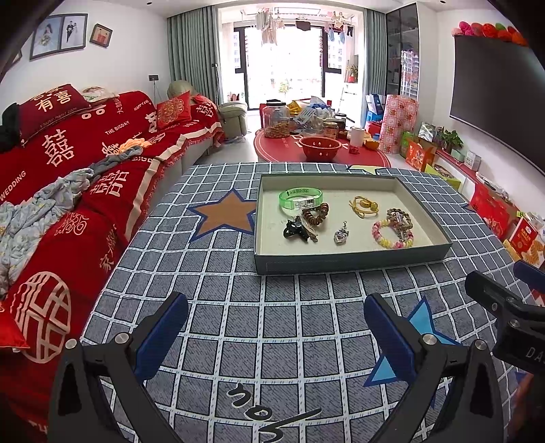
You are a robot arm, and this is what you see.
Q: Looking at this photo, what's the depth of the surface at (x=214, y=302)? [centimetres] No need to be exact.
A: 22 centimetres
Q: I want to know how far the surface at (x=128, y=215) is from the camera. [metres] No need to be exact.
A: 0.78 metres
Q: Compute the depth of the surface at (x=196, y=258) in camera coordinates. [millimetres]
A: 275 millimetres
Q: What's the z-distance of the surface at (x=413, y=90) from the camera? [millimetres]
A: 1754 millimetres
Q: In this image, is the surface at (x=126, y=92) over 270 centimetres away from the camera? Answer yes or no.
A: no
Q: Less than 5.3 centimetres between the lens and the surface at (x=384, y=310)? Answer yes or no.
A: no
